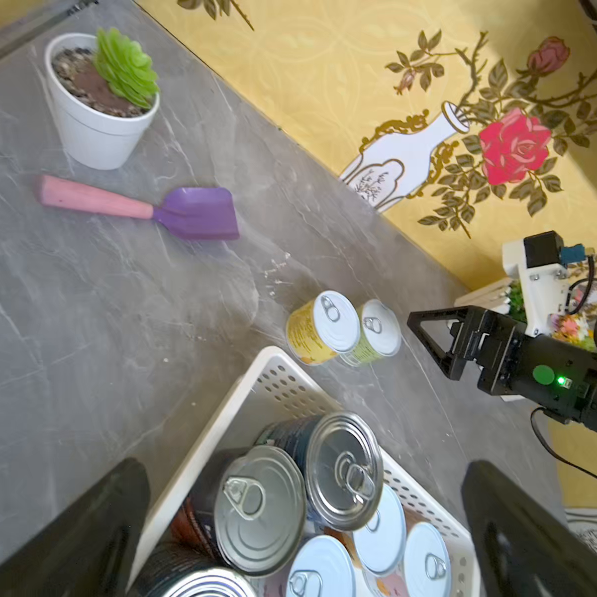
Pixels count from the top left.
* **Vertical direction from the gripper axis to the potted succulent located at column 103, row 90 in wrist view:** Up.
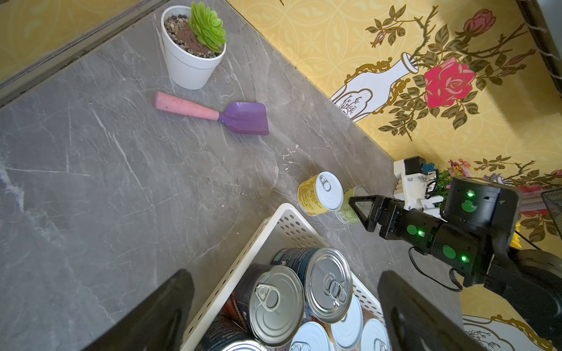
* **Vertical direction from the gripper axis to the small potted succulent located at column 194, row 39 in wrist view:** Up.
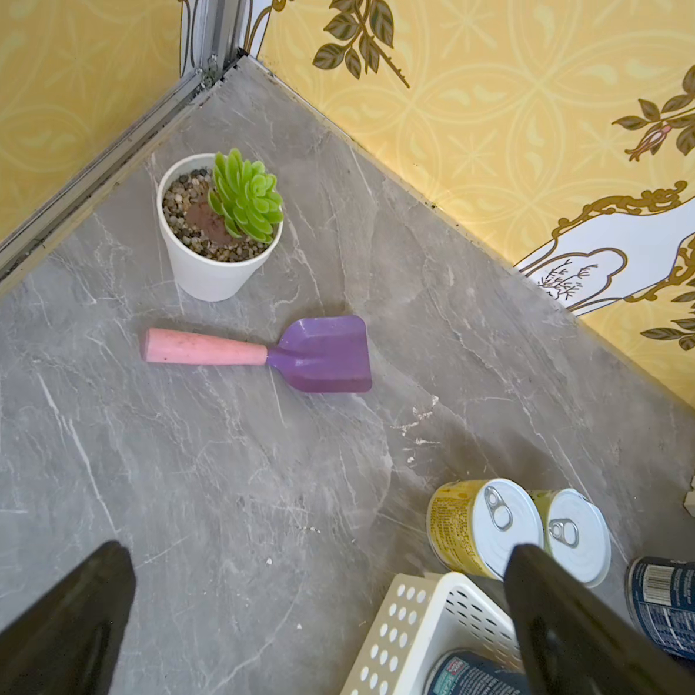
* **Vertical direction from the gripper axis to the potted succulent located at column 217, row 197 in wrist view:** Up.
